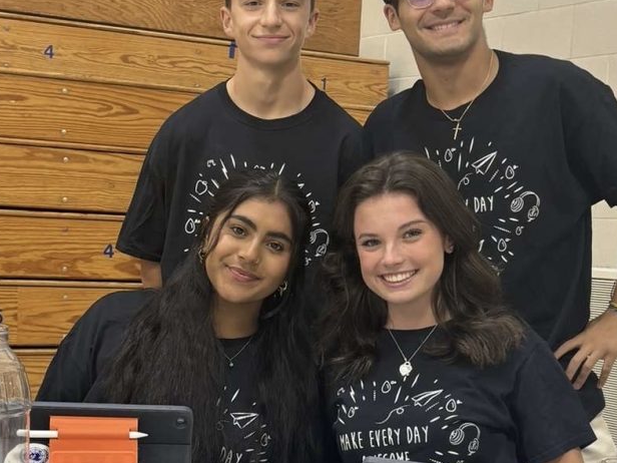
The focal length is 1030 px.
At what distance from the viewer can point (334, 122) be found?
225cm

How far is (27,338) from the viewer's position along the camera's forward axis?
364 centimetres

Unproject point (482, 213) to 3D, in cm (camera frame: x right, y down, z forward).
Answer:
(35, -3, 209)

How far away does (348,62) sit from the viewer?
4.25 m

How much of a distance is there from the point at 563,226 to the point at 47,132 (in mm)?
2190

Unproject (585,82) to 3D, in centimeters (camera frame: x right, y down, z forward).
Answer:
(57, -31, 216)

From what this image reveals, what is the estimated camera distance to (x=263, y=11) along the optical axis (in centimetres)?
219

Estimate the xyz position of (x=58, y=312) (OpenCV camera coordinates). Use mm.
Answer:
(-904, 292, 3690)

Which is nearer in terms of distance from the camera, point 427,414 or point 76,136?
point 427,414

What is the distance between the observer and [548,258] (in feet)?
6.93

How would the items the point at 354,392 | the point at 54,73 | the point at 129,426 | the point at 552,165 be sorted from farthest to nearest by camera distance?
the point at 54,73 → the point at 552,165 → the point at 354,392 → the point at 129,426

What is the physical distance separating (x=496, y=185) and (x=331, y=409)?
0.61 metres

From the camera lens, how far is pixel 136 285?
392 centimetres

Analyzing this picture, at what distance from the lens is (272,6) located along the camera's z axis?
7.14 ft

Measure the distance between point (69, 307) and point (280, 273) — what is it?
2033 mm

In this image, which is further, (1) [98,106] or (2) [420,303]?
(1) [98,106]

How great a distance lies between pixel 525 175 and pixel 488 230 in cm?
13

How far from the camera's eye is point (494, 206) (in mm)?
2086

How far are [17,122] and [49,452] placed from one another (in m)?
2.44

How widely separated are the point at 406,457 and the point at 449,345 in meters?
0.20

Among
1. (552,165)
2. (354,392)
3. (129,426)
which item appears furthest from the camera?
(552,165)

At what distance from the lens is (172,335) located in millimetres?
1826

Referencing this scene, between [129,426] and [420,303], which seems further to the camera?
[420,303]
